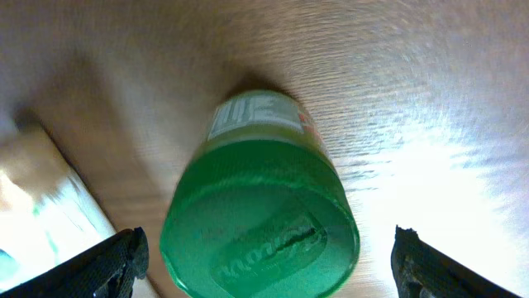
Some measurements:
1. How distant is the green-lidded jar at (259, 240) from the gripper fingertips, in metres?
0.011 m.
